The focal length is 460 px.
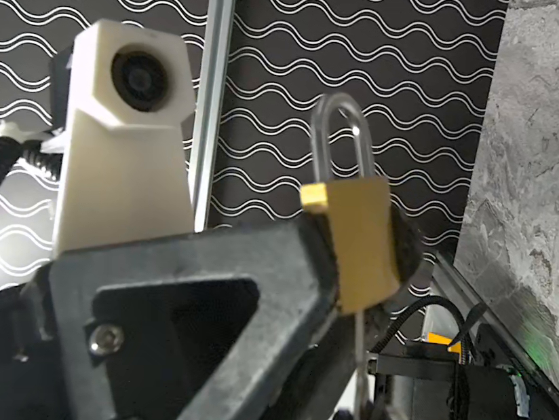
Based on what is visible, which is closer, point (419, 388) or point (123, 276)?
point (123, 276)

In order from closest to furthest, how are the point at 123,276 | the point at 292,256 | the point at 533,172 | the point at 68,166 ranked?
the point at 292,256, the point at 123,276, the point at 68,166, the point at 533,172

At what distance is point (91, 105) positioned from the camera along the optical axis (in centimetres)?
15.4

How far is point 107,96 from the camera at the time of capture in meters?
0.153

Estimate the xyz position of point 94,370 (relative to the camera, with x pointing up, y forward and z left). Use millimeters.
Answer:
(-34, 117, 41)

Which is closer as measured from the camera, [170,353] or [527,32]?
[170,353]

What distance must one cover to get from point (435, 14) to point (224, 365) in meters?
0.660

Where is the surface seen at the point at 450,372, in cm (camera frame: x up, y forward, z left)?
(-13.9, 40.8, -15.8)

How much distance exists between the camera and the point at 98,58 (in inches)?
5.95

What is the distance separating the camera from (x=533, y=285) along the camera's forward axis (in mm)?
433

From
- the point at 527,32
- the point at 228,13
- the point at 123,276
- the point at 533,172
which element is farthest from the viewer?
the point at 228,13

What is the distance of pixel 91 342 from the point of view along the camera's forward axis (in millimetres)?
117

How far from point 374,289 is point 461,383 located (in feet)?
1.274

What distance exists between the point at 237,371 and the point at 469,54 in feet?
2.204

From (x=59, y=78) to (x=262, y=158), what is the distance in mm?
521

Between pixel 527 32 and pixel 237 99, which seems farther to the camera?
pixel 237 99

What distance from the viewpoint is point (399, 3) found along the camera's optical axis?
2.071 feet

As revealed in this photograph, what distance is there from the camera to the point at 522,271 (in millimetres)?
458

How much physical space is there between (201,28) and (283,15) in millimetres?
115

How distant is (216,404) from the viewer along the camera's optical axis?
9.8 centimetres

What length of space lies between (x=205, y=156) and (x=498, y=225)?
40.3 cm

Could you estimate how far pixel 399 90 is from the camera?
66.0cm

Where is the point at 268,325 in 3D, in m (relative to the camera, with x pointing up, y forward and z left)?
(-0.020, 0.090, 0.001)
